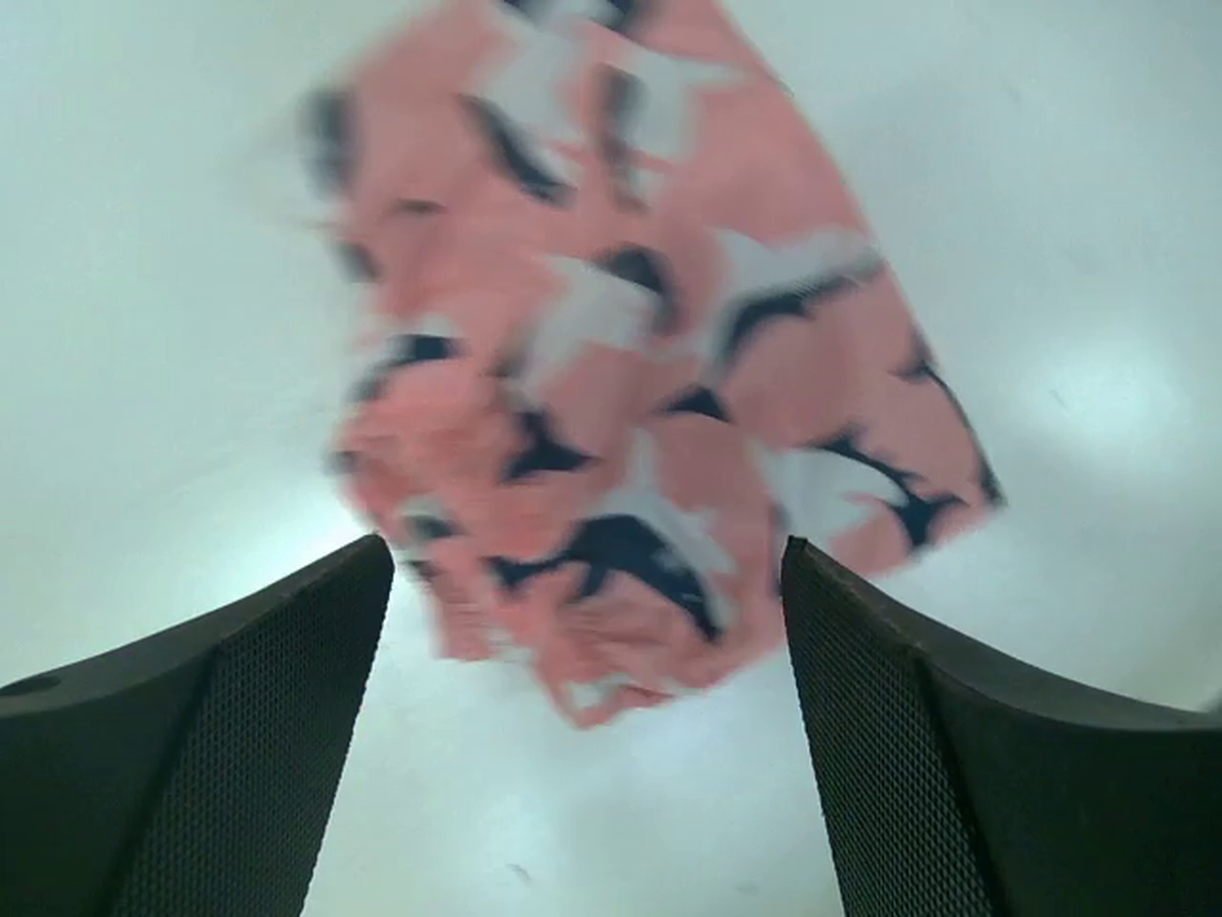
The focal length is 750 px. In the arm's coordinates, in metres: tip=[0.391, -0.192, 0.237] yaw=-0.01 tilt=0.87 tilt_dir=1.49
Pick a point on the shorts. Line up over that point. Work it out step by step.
Shorts: pixel (631, 383)
Where the gripper would land: (563, 495)
Gap right in the image ≈ 0.030 m
Gap up in the image ≈ 0.050 m
Image right, in the arm's axes = (cos(yaw), sin(yaw)) = (cos(-0.01), sin(-0.01)) = (1.000, -0.010)
Image up, in the arm's axes = (-sin(yaw), cos(yaw)) = (0.010, 1.000)
Move = gap right × image right + gap up × image up = 0.030 × (1.000, -0.010) + 0.050 × (0.010, 1.000) = (0.030, 0.050) m
New position = tip + move = (0.391, -0.192) + (0.030, 0.050) = (0.421, -0.142) m
Length of the move = √(0.030² + 0.050²) = 0.058 m
Lined up before the move (within 0.02 m)? 0.058 ≥ 0.02, so no
